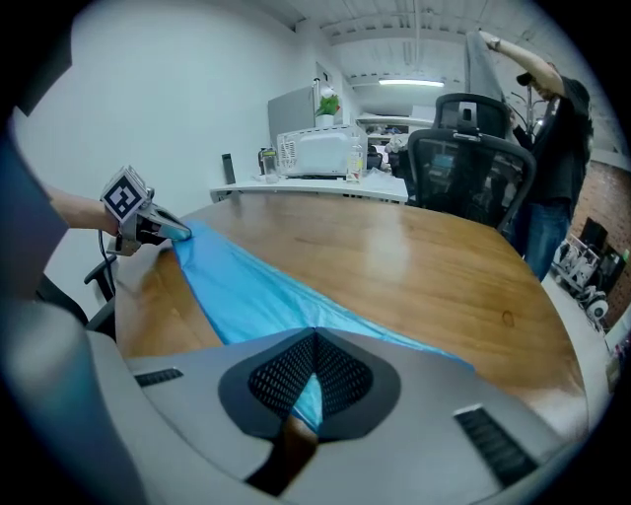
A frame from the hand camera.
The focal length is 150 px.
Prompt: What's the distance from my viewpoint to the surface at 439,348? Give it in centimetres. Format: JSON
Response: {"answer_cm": 8.5}

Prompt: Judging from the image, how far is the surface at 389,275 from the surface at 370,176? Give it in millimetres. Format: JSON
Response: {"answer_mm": 466}

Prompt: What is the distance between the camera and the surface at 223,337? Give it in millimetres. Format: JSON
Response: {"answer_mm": 108}

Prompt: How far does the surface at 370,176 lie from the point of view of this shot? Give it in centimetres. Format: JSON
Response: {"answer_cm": 49.3}

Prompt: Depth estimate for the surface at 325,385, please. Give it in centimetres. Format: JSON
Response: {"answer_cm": 8.5}

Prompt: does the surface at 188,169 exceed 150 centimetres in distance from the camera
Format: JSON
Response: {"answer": false}

